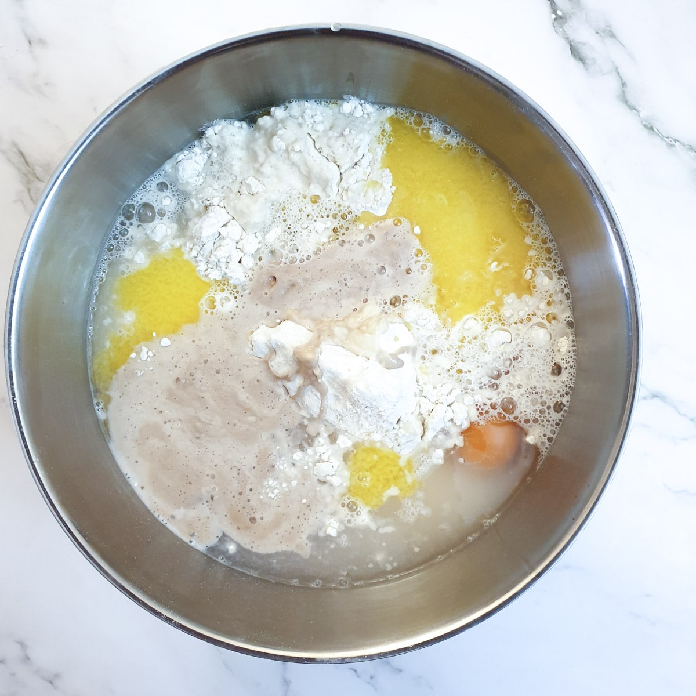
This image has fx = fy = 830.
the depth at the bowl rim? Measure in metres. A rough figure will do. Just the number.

0.31

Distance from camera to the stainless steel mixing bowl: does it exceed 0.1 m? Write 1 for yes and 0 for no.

1

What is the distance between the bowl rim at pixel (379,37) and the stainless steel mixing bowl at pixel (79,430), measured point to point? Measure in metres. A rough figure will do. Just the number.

0.19

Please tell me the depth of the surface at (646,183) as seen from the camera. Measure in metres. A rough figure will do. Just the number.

0.35

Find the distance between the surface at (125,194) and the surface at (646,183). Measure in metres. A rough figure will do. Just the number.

0.22

